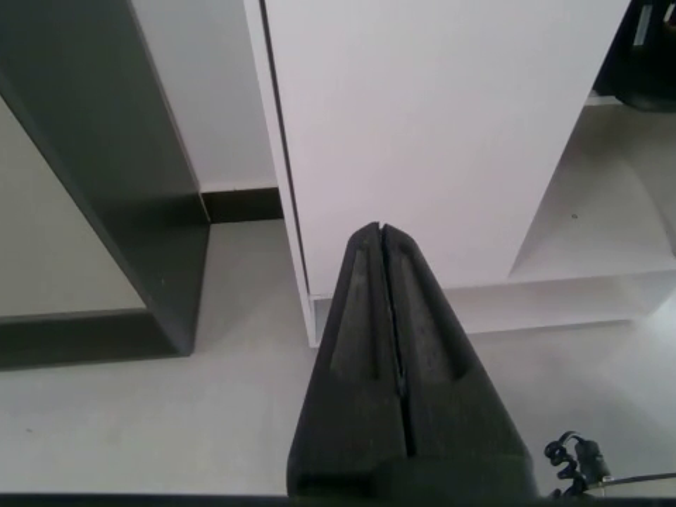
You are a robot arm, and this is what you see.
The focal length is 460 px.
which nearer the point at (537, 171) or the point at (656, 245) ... point at (537, 171)
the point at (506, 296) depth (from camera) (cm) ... 49.6
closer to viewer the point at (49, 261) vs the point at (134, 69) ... point at (49, 261)
